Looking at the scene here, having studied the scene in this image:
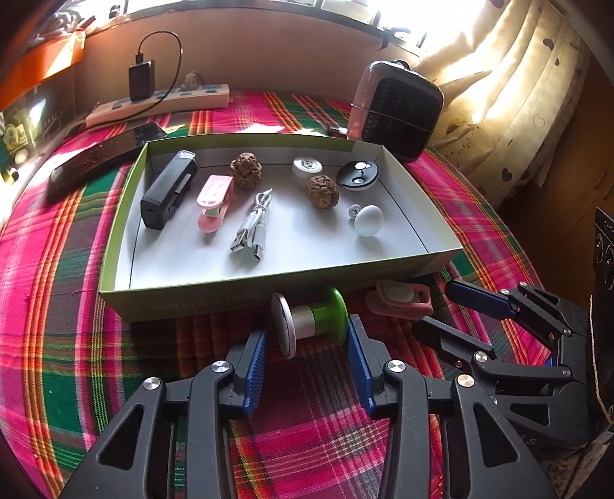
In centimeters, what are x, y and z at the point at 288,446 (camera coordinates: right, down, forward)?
(-0.9, 9.2, 9.1)

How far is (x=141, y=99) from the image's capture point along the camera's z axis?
241mm

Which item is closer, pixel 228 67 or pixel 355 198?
pixel 355 198

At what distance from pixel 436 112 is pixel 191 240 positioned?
12.26 inches

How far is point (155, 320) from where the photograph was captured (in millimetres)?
111

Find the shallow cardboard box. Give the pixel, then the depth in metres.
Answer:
(184, 303), 0.102 metres

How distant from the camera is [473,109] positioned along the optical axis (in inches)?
16.31

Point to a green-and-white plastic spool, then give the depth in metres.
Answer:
(308, 320), 0.107 metres

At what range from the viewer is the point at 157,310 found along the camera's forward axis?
0.100 metres

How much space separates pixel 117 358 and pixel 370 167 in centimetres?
25.3

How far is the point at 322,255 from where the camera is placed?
165mm

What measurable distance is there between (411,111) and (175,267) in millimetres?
300

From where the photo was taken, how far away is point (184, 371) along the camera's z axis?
101 millimetres

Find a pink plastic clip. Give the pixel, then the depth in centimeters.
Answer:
(398, 306), 13.4 centimeters

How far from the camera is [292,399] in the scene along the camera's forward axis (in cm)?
10.7

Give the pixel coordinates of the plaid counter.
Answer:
(57, 326)

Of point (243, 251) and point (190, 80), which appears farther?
point (190, 80)

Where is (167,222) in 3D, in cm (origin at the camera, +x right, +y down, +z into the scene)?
(-10.0, -2.7, 14.8)

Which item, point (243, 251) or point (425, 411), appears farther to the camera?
point (243, 251)

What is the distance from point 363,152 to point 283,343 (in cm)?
21.1

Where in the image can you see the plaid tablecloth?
[57,306]

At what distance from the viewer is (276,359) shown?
0.387 ft
